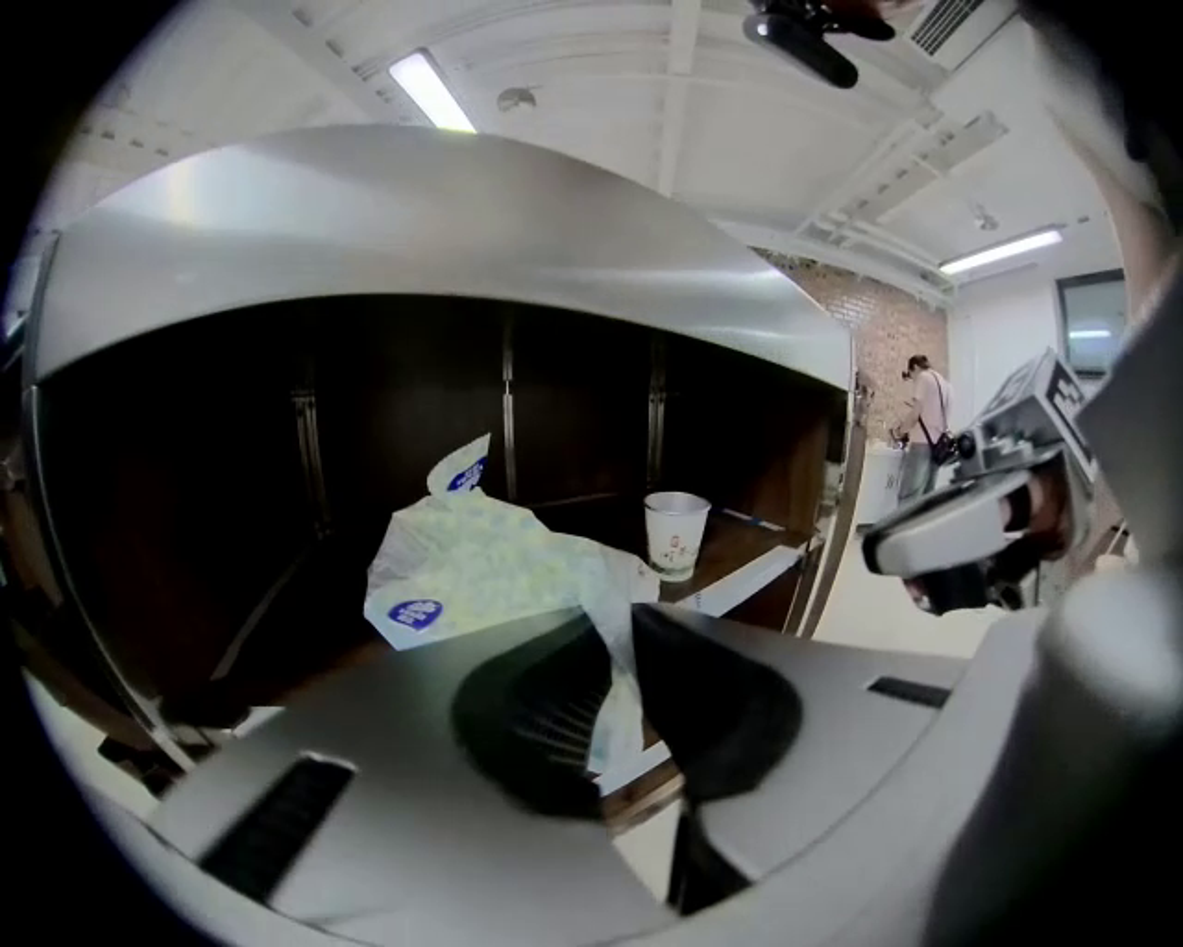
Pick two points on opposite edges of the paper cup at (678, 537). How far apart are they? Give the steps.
Actual size: about 5.8 cm
Endpoints: (647, 537), (701, 537)
Size in pixels = 701 - 647 = 54 px
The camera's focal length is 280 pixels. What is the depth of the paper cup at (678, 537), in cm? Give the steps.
Depth = focal length * actual size / size in pixels = 280 * 5.8 / 54 = 30.1 cm
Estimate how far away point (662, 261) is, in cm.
12.5
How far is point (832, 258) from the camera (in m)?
1.948
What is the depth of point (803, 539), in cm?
38.2
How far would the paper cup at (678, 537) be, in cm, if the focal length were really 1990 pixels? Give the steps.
Depth = focal length * actual size / size in pixels = 1990 * 5.8 / 54 = 213.7 cm
